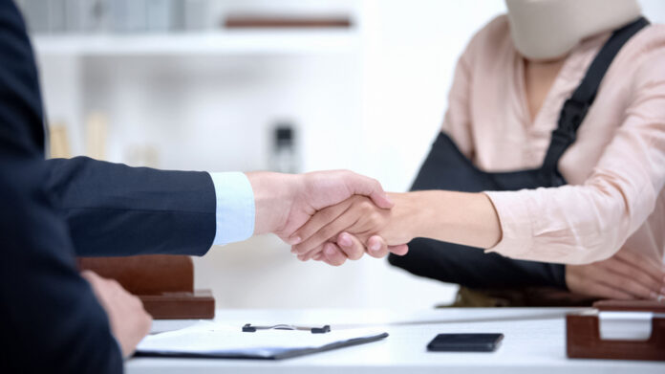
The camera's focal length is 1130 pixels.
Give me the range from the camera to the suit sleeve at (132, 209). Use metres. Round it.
1.4

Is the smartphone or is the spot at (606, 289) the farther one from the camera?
spot at (606, 289)

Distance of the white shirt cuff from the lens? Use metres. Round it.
1.5

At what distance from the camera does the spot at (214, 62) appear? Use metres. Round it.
3.2

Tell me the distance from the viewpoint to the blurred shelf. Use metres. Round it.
2.9

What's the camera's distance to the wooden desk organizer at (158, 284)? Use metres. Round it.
1.6

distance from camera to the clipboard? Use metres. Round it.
1.3

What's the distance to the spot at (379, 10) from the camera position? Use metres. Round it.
2.9

